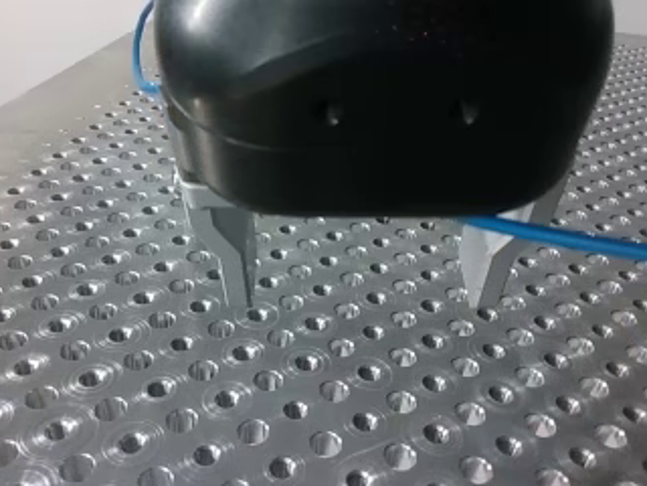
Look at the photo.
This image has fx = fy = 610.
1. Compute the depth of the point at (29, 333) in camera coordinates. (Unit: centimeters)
19.2 cm
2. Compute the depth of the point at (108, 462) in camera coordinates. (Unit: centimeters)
15.4 cm
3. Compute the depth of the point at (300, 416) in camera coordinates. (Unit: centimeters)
17.5 cm
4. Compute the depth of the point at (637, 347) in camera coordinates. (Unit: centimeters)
21.3 cm
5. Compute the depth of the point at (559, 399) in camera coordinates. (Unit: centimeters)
18.8 cm
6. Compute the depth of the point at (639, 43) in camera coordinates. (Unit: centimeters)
63.6 cm
